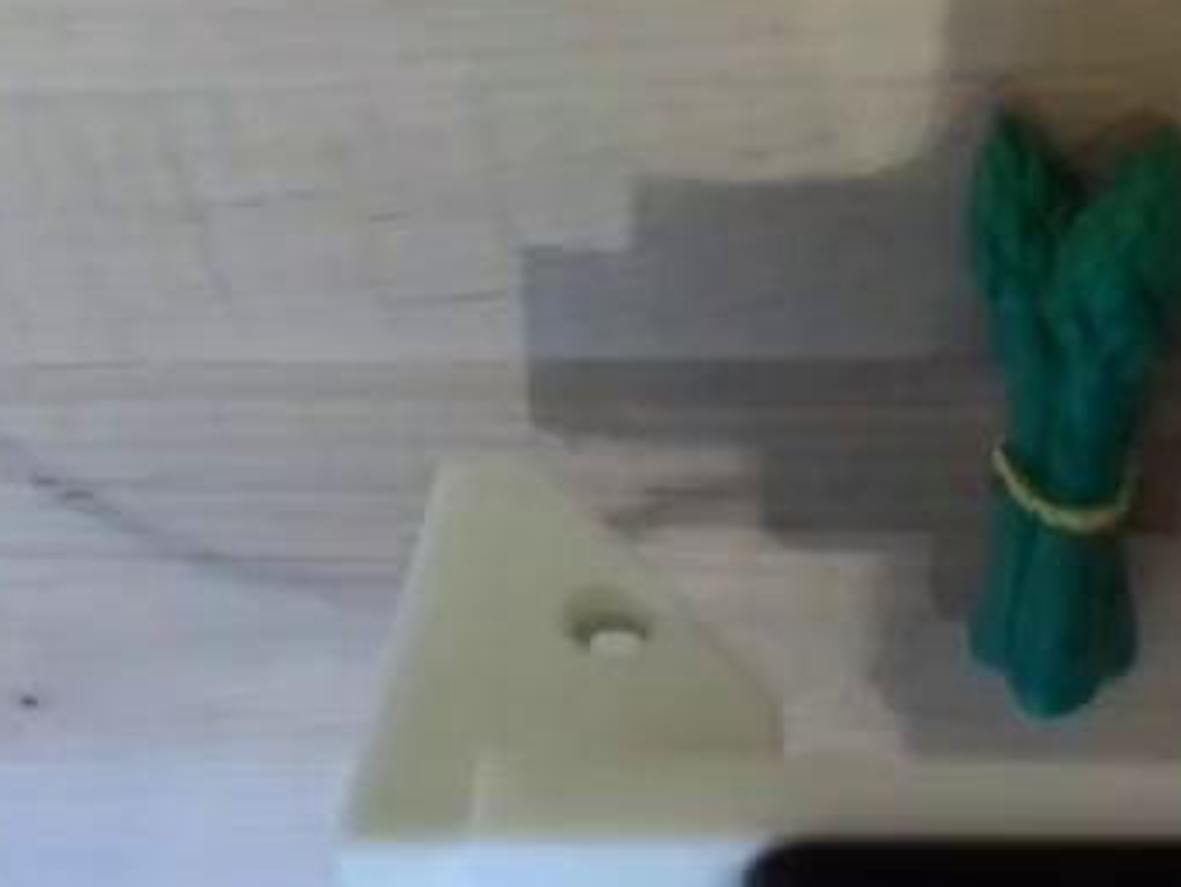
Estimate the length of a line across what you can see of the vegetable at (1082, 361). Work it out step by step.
True size ≈ 8.8 cm
Opposite edges: (1082, 163), (1082, 705)
Size in pixels = 705 - 163 = 542 px
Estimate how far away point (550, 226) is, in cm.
19.3
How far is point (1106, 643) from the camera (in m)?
0.205
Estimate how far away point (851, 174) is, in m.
0.187
